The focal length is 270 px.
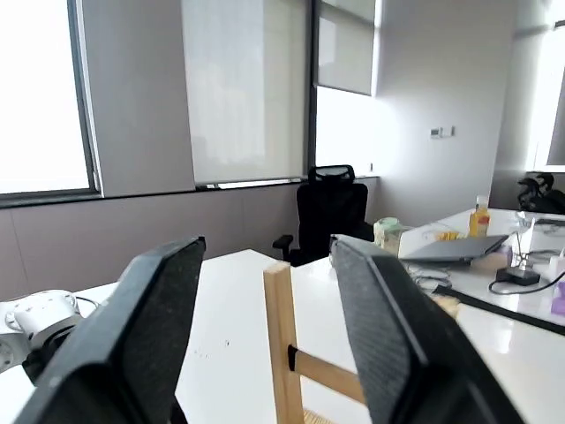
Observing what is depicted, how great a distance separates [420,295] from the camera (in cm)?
6.3

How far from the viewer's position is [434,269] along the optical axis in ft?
2.58

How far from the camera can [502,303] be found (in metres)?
0.61

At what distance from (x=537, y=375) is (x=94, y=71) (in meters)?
1.51

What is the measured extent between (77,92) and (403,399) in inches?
55.94

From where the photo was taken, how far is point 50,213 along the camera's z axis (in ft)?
3.25

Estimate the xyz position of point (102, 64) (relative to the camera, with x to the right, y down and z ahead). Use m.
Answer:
(-0.678, -0.628, 1.037)

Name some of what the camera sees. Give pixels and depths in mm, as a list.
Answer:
- leg (282, 353): 220 mm

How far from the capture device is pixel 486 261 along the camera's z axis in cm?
81.5

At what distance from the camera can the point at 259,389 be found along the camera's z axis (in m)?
0.40

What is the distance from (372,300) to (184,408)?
41.3 centimetres

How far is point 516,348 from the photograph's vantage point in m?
0.47

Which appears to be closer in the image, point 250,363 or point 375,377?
point 375,377

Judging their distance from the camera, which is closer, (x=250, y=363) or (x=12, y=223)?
(x=250, y=363)

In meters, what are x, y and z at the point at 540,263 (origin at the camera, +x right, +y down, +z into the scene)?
(0.787, 0.110, 0.798)

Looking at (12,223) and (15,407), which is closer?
(15,407)

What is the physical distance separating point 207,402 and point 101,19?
1.34 m

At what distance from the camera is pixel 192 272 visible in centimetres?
8.9
